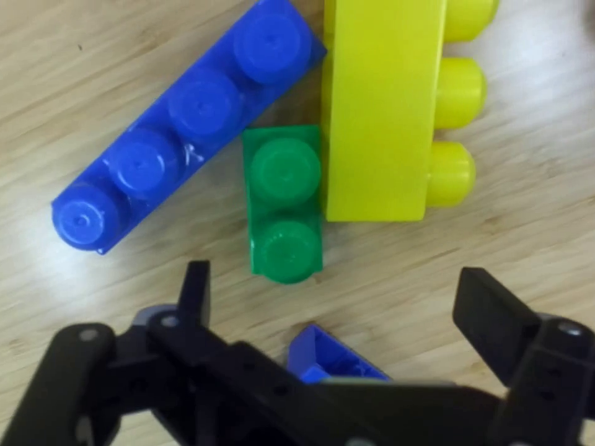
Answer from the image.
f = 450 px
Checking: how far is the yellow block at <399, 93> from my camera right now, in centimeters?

The camera is 16.4 centimeters from the yellow block at <399, 93>.

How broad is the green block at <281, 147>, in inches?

Roughly 1.2 inches.

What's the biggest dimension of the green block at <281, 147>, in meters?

Looks like 0.062 meters.

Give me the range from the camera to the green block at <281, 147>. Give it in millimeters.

I'd estimate 165 millimeters.

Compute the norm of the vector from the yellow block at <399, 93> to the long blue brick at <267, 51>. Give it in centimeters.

5.0 centimeters or so.

